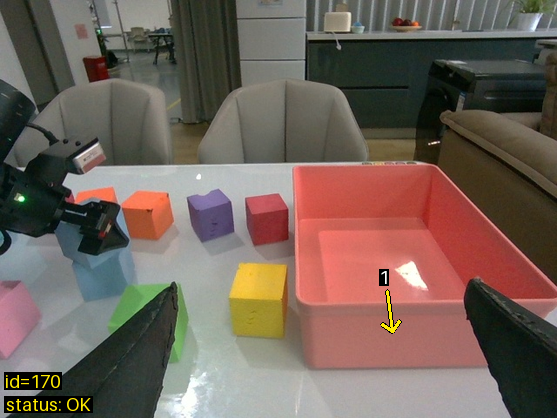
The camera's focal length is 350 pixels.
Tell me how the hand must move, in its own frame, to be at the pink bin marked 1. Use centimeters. 9.9 centimetres right, 19.4 centimetres down, 15.4 centimetres forward
